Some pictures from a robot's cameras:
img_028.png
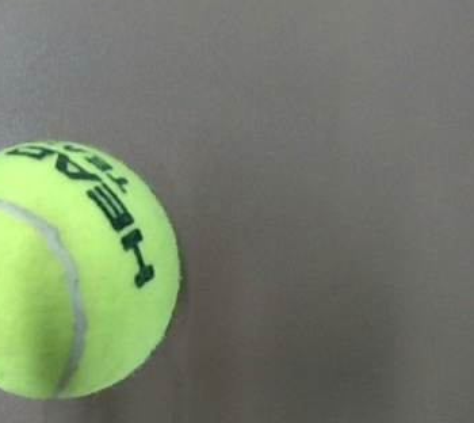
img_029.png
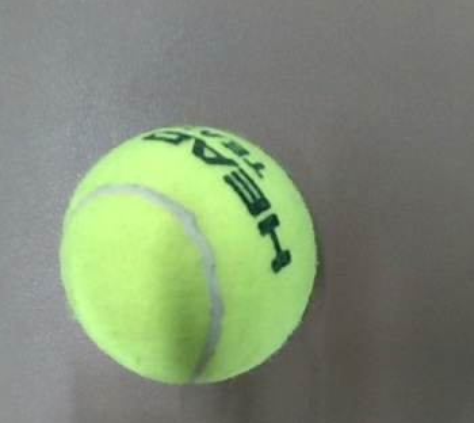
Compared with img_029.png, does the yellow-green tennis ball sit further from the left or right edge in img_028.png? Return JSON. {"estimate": "right"}
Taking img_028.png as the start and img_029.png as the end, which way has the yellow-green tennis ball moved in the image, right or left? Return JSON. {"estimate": "right"}
